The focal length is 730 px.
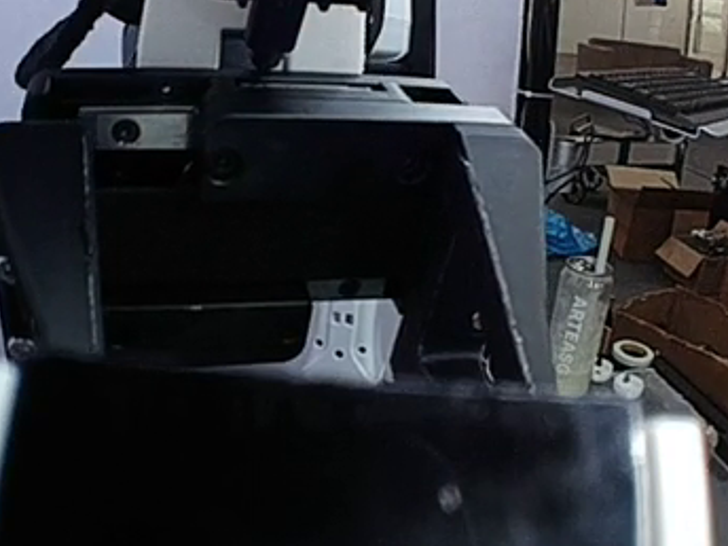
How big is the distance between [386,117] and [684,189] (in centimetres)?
374.7

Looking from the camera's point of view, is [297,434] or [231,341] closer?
[297,434]

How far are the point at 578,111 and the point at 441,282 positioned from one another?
67.3 centimetres

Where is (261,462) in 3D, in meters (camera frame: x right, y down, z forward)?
(-0.008, 0.016, 0.060)

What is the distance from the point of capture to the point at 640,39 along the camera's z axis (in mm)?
4540

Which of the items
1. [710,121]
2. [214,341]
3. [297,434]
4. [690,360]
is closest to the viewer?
[297,434]

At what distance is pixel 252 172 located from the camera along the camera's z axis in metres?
0.144

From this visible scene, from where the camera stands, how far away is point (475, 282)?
0.456ft

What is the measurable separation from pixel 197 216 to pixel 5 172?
0.148ft

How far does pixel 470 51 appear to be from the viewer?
2.458 ft

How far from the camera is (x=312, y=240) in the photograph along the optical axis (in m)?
0.158

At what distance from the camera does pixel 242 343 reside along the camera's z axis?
0.559ft

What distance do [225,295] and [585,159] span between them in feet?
2.344

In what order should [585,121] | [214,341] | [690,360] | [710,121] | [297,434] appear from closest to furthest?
[297,434]
[214,341]
[710,121]
[585,121]
[690,360]

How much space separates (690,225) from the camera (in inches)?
140.73

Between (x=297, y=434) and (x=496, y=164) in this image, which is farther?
(x=496, y=164)

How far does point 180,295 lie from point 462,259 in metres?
0.062

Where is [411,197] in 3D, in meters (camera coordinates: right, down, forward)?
(0.011, -0.016, 0.159)

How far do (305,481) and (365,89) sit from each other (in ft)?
0.377

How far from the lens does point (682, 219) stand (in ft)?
11.644

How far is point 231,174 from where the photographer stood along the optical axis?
0.468 feet

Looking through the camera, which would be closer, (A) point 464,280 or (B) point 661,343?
(A) point 464,280

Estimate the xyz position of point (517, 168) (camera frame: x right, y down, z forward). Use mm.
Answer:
(32, -21, 147)
